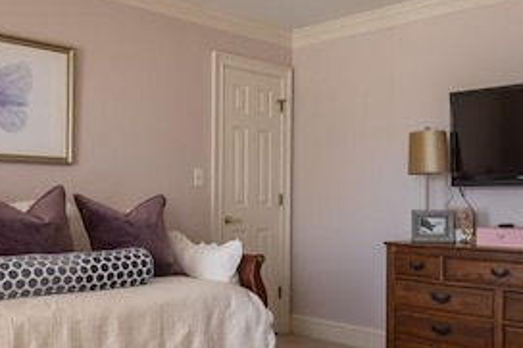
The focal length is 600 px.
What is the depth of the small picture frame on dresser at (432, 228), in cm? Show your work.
Edge pixels: (410, 226), (454, 226)
True span: about 26.0 cm
Span in pixels = 454 - 410 = 44 px
Distance = focal length * true span / span in pixels = 600 * 26.0 / 44 = 354.5 cm
